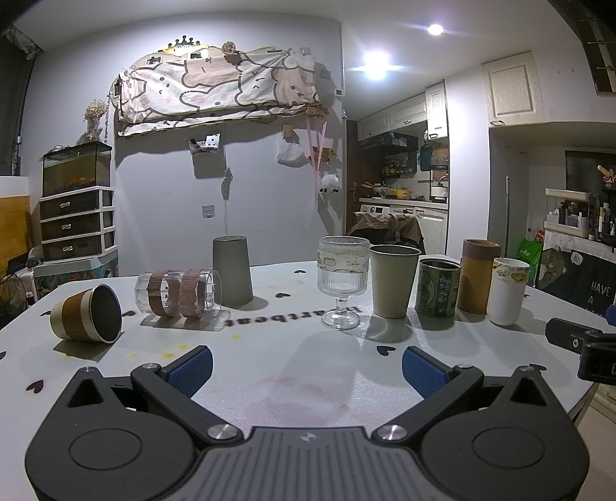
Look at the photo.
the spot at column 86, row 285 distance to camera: 23in
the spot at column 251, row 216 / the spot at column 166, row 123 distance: 24in
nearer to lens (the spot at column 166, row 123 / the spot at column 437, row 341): The spot at column 437, row 341
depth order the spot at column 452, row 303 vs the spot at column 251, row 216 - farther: The spot at column 251, row 216
